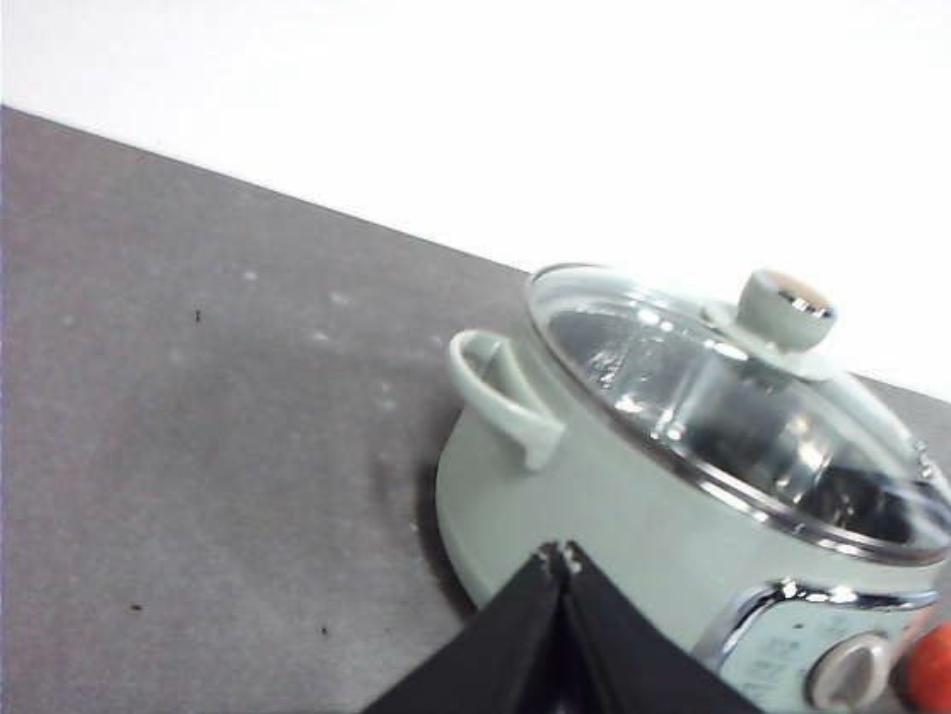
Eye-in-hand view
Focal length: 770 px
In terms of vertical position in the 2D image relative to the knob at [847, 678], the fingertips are further up.
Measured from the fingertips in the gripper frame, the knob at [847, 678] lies 11.9 centimeters to the right, 14.5 centimeters down and 14.8 centimeters forward.
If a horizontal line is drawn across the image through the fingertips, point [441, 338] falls above it.
